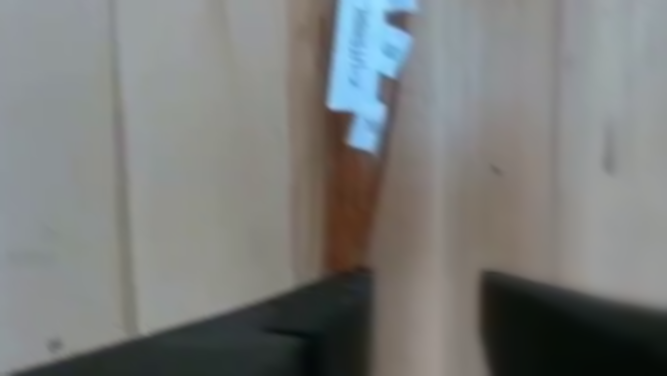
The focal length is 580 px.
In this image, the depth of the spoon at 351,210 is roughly 163 millimeters.
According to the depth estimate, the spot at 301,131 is 161 millimeters from the camera.
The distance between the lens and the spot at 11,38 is 155 millimeters.
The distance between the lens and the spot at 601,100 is 164 millimeters.
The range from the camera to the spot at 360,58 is 152 millimeters.
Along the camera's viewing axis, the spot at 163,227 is 163 millimeters out.
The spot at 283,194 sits 163 millimeters from the camera.
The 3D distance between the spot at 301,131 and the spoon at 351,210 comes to 26 millimeters.
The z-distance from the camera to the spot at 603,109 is 165 millimeters.
